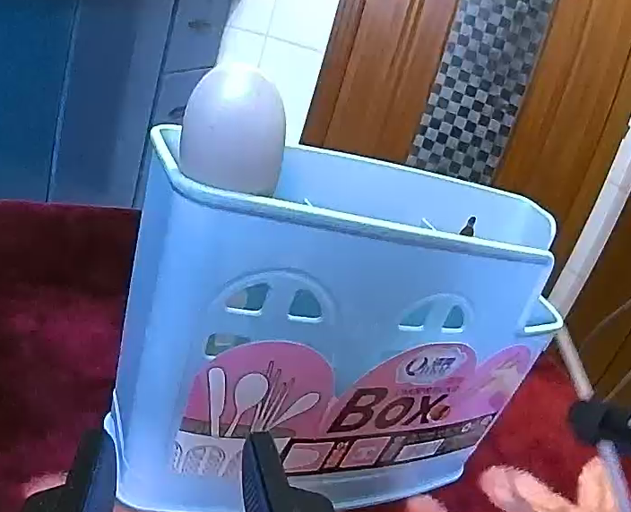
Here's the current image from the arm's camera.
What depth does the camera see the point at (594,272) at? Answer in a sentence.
The depth is 142.2 centimeters.
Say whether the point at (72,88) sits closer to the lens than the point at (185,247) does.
No
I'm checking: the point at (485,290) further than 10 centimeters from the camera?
Yes
